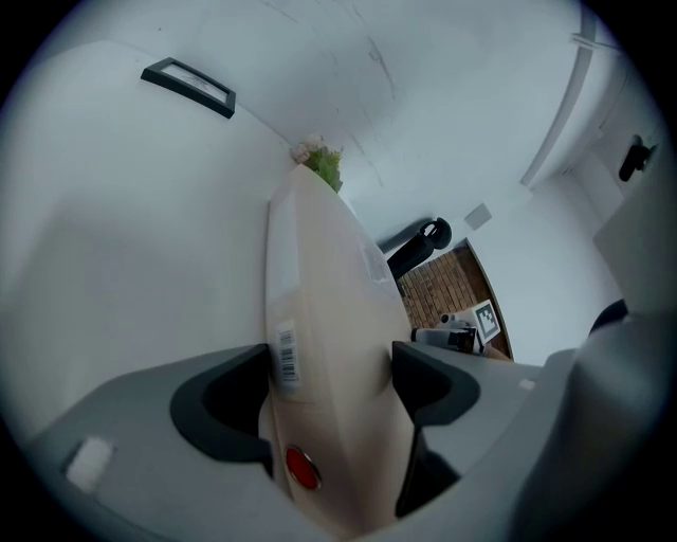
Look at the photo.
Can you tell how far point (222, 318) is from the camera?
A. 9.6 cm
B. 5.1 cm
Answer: A. 9.6 cm
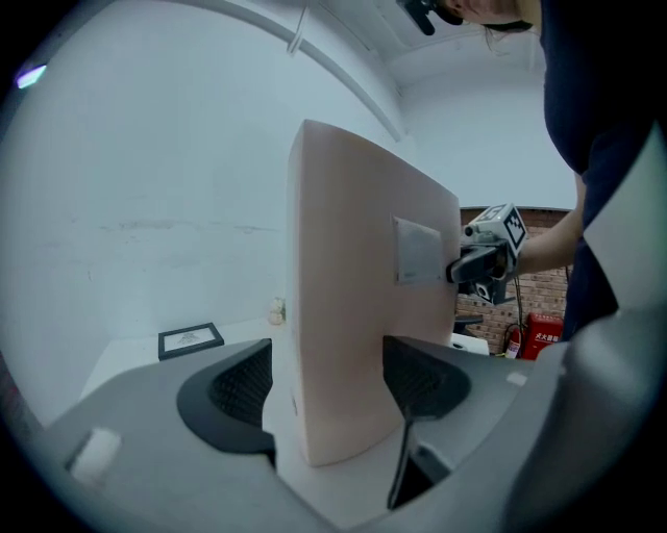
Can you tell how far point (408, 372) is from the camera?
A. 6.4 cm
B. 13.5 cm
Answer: A. 6.4 cm
